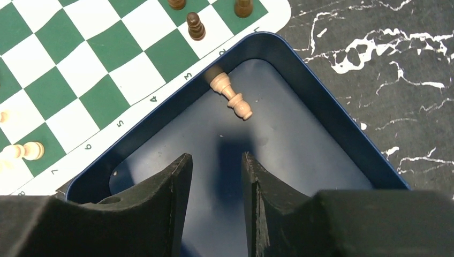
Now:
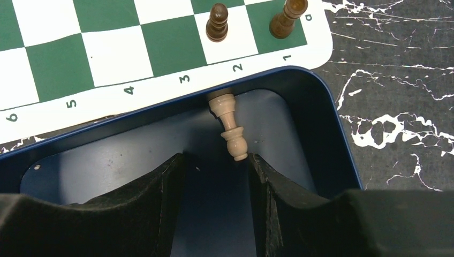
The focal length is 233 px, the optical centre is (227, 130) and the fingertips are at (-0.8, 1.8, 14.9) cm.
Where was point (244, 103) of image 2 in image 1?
[237, 75]
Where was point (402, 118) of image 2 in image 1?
[371, 36]
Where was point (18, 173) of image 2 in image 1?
[106, 180]
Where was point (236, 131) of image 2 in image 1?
[237, 98]
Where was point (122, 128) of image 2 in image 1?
[158, 125]
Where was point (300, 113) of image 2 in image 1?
[279, 65]
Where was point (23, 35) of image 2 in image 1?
[74, 90]
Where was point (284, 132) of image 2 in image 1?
[276, 85]
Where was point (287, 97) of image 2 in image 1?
[266, 58]
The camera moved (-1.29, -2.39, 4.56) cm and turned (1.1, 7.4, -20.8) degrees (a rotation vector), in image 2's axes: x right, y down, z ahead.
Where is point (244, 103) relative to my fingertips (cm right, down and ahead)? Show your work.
Match in image 1: (237, 75)
Lens distortion: small
Without the rotation = (237, 75) rotated by (-1.1, -7.4, 20.8) degrees = (226, 81)
Shift in y = 81 - 103 = -22 px
Pixels from centre = 81 - 130 = -49 px
Depth = (focal length × move down - pixels from centre × move ahead) / shift = (233 × (-2.39) - (-49) × 4.56) / (-22) = (-556.87 - (-223.44)) / (-22) = -333.43 / (-22) = 15.2 cm
Right of the camera = (x - centre x) × depth / focal length = (244 - 227) × 15.2 / 233 = 1.1 cm
Down from the camera = (y - centre y) × depth / focal length = (103 - 130) × 15.2 / 233 = -1.8 cm
From the fingertips = (right, down, depth) - fingertips = (1.1, -1.8, 15.2) - (-0.8, 1.8, 14.9) = (1.9, -3.6, 0.3) cm
If I closed now, would that point be between the fingertips? no
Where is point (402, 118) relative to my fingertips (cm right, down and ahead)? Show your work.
Match in image 1: (371, 36)
Lens distortion: small
Without the rotation = (371, 36) rotated by (-1.1, -7.4, 20.8) degrees = (353, 95)
Shift in x = 353 - 402 = -49 px
Pixels from centre = 353 - 227 = 126 px
Depth = (focal length × move right - pixels from centre × move ahead) / shift = (233 × (-1.29) - 126 × 4.56) / (-49) = (-300.57 - 574.56) / (-49) = -875.13 / (-49) = 17.9 cm
Right of the camera ≈ 13.7 cm
Down from the camera ≈ -1.0 cm
From the fingertips = (right, down, depth) - fingertips = (13.7, -1.0, 17.9) - (-0.8, 1.8, 14.9) = (14.5, -2.8, 3.0) cm
If I closed now, would that point be between the fingertips? no
